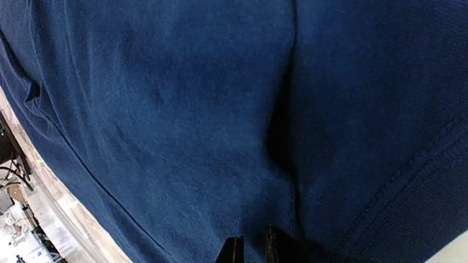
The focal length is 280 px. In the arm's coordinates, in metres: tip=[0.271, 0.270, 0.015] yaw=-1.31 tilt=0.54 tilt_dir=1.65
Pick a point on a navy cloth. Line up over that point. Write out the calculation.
Navy cloth: pixel (222, 77)
Going straight down, the gripper lands at: (256, 245)
Error right in the picture ~ -0.008 m
Error up in the picture ~ 0.063 m
Picture right, in the arm's axes = (cos(yaw), sin(yaw)) = (cos(-1.31), sin(-1.31)) = (0.258, -0.966)
Picture up, in the arm's axes = (-sin(yaw), cos(yaw)) = (0.966, 0.258)
Move = error right * picture right + error up * picture up = -0.008 * (0.258, -0.966) + 0.063 * (0.966, 0.258) = (0.059, 0.024) m
Target = tip + move = (0.271, 0.270) + (0.059, 0.024) = (0.330, 0.294) m
Length of the move = sqrt(0.059**2 + 0.024**2) = 0.064 m
Lined up already (within 0.02 m)? 0.064 >= 0.02, so no
